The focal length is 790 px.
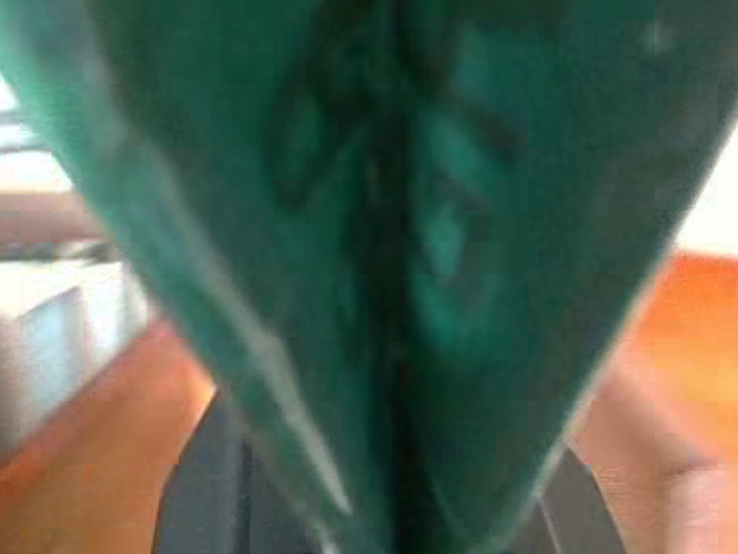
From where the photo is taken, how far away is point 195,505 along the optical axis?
67 millimetres

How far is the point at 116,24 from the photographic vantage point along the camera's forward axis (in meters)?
0.049

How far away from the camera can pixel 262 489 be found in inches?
2.68

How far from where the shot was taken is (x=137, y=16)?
0.050 m

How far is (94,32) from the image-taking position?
0.049 meters

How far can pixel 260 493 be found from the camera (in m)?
0.068

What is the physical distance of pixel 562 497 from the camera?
0.074 meters

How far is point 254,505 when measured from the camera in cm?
6.7

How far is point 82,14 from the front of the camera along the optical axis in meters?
0.048
